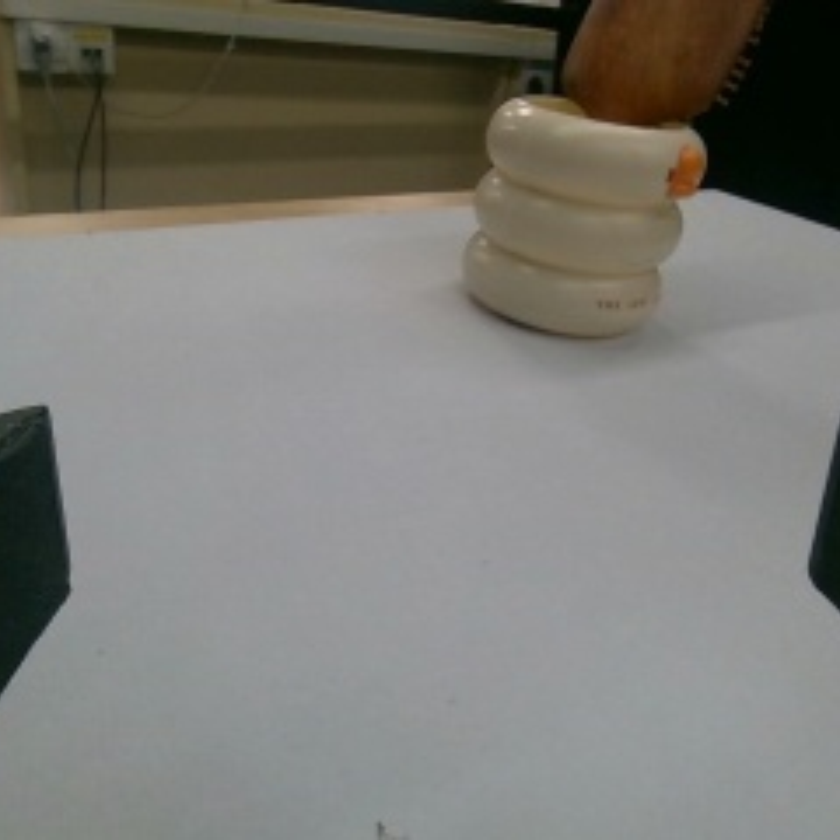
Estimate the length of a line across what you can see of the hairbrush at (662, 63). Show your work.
Actual span ≈ 7.9 cm
Edges: (565, 63), (740, 63)
Span in the image = 740 − 565 = 175 px
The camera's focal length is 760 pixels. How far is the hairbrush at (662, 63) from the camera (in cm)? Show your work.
Depth = focal length × actual span ÷ span in the image = 760 × 7.9 ÷ 175 = 34.3 cm
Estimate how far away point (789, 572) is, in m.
0.237
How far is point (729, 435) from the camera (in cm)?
31.1
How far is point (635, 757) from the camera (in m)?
0.173
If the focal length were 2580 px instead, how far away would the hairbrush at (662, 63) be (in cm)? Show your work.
Depth = focal length × actual span ÷ span in the image = 2580 × 7.9 ÷ 175 = 116.5 cm
